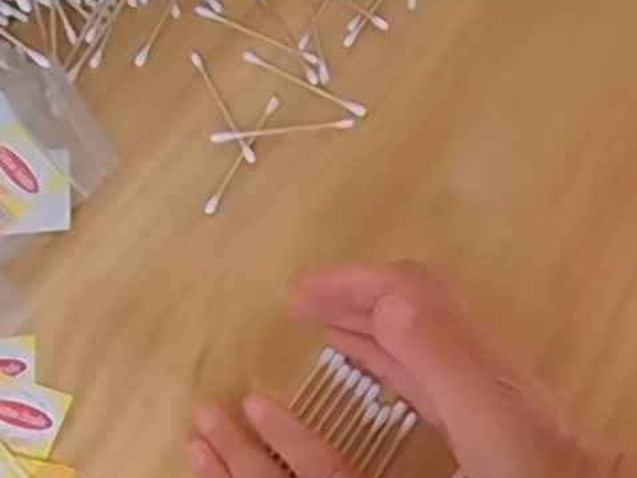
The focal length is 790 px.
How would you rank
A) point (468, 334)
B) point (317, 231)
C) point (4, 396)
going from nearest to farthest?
point (468, 334) < point (4, 396) < point (317, 231)

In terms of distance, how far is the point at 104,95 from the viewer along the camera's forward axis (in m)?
0.402

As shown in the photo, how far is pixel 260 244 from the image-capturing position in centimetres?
38.2

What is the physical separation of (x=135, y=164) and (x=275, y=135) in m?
0.071

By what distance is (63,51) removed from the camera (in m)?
0.416

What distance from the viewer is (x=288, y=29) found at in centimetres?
42.6

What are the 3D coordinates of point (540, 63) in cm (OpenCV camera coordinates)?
(12.1, -9.6, 42.7)

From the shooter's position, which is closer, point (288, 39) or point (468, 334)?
point (468, 334)

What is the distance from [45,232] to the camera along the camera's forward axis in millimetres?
368

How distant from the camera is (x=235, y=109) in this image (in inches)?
16.00

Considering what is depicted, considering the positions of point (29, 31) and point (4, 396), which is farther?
point (29, 31)

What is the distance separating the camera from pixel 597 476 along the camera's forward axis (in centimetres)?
27.1

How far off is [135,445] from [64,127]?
158 millimetres

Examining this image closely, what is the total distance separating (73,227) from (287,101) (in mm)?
123

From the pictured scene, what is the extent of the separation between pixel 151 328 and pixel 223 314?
0.109ft

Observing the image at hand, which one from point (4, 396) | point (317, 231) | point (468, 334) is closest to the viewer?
point (468, 334)

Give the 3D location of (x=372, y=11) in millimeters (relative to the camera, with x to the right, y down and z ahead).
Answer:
(29, -124, 429)

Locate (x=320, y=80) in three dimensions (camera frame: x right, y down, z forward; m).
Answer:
(0.001, -0.082, 0.410)

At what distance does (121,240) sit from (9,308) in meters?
0.058

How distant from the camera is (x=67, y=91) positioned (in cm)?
39.5

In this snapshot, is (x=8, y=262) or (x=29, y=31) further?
(x=29, y=31)

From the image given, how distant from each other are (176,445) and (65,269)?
0.097 m

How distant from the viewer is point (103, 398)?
351mm
